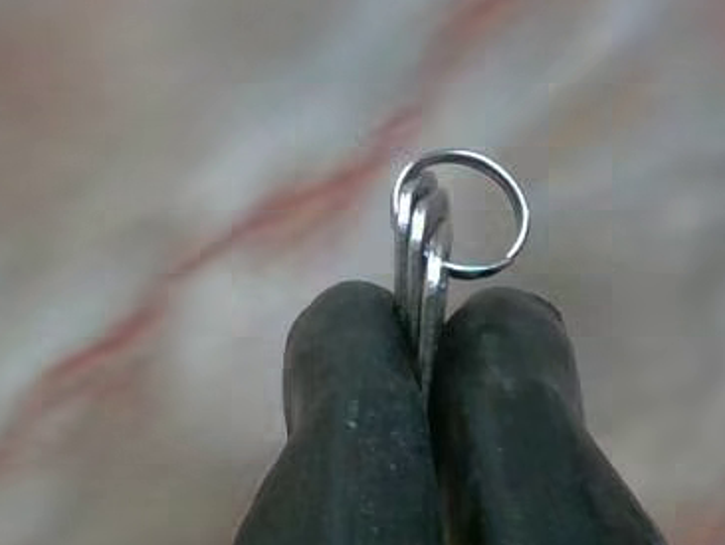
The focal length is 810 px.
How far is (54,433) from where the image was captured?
167 millimetres

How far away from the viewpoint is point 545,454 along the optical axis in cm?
6.5

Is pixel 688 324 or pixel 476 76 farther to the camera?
pixel 688 324

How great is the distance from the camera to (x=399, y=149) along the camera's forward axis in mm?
188

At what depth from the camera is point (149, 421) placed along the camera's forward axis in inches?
6.96

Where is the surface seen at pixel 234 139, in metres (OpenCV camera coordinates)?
(-0.027, -0.027, 0.167)

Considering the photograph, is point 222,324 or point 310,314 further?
point 222,324

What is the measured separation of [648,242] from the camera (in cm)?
24.1

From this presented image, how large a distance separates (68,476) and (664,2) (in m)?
0.190

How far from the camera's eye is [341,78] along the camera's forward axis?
6.90 inches

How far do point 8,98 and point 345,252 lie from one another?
0.078 m

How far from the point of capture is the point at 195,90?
16.0cm

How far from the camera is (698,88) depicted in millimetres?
232

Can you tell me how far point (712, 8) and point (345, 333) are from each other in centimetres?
18.9

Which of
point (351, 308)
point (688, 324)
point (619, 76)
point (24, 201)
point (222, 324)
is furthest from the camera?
point (688, 324)

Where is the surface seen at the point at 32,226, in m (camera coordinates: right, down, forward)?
(-0.063, -0.009, 0.153)

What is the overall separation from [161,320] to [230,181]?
0.033 m

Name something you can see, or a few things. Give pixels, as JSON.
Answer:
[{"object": "thin round key ring", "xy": [462, 213]}]
